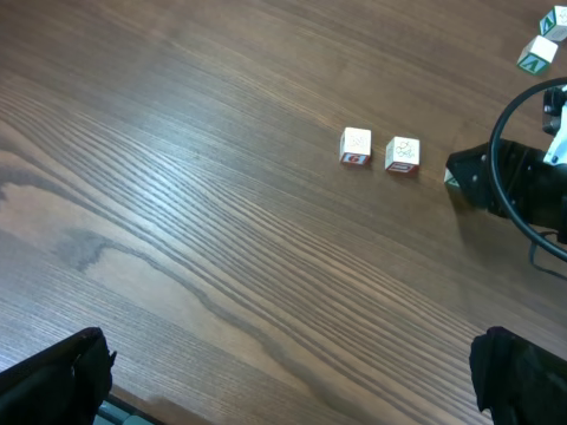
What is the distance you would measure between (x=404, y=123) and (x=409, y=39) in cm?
12.3

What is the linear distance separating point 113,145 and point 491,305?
1.496 ft

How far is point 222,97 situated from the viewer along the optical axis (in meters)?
0.456

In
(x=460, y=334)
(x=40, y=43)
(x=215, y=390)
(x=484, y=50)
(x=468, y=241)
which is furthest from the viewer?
(x=484, y=50)

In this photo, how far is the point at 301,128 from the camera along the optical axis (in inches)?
17.81

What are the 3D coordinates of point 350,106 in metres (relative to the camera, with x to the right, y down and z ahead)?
(0.081, -0.128, 0.463)

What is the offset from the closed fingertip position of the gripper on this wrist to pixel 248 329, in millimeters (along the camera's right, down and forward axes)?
(-38, 86, 299)

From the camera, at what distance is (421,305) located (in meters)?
0.409

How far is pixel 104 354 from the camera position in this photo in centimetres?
9.5

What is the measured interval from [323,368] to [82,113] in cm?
38.5

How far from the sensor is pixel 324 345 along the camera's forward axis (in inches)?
15.50

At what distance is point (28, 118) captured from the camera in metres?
0.436

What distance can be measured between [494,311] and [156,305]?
14.28 inches

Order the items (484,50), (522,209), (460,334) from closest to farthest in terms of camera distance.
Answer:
(522,209), (460,334), (484,50)

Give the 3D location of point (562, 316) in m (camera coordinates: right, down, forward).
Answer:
(0.314, 0.118, 0.414)

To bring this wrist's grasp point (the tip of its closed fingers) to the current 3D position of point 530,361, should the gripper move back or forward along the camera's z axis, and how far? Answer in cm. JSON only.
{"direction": "back", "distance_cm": 2.1}

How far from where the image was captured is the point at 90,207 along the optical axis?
1.365 feet

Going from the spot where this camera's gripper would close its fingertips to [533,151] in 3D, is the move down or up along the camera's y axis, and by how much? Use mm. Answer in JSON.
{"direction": "up", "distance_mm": 86}

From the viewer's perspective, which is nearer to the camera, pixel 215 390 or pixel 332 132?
pixel 215 390

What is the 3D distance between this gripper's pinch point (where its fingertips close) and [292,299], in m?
0.314

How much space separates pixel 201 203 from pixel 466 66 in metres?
0.379

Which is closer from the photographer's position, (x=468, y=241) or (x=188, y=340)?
(x=188, y=340)

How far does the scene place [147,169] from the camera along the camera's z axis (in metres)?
0.430

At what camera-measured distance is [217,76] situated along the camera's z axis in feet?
1.518

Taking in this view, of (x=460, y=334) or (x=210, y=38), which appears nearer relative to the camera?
(x=460, y=334)

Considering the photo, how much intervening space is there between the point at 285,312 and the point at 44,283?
24.6 cm

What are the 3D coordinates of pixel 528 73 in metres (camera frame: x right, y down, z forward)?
(0.325, -0.184, 0.492)
